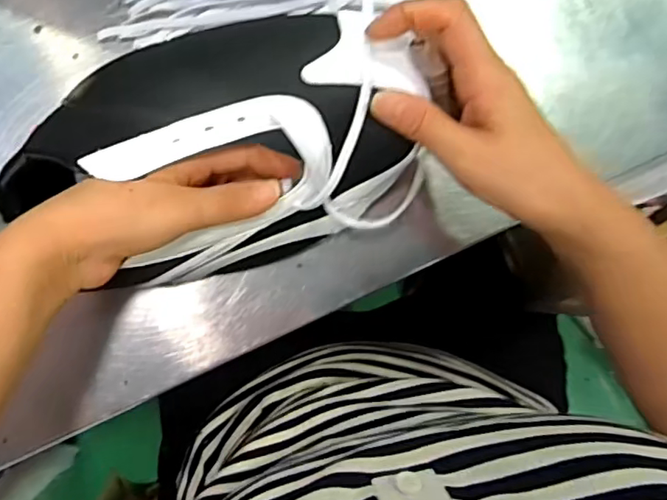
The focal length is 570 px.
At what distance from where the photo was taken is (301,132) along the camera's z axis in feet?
1.029

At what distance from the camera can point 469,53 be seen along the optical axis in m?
0.302

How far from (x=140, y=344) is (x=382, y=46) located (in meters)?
0.252

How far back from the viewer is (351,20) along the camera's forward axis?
32.5 cm

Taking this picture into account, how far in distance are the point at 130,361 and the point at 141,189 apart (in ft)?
0.555

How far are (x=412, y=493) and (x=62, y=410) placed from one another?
269 millimetres

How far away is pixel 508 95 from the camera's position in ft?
1.006

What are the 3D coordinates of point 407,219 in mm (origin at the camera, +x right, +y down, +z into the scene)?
(48, -21, 435)

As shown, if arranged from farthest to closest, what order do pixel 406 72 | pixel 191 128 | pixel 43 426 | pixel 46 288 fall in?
1. pixel 43 426
2. pixel 406 72
3. pixel 191 128
4. pixel 46 288

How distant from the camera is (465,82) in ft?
1.017

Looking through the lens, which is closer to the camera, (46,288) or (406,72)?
(46,288)

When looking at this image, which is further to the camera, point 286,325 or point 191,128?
point 286,325

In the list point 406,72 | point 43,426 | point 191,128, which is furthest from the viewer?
point 43,426

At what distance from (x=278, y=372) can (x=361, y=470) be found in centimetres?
24.2

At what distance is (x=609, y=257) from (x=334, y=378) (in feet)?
0.698

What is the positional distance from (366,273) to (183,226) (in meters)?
0.170

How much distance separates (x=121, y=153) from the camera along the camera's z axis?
11.29 inches

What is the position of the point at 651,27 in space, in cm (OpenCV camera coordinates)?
(21.8, -15.7, 46.7)

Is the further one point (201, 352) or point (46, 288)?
point (201, 352)

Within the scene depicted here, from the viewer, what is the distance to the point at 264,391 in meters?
0.472

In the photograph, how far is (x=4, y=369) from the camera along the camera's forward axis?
0.837 ft

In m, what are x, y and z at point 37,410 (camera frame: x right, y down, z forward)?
(-0.219, 0.119, 0.385)

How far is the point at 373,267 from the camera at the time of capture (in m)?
0.426
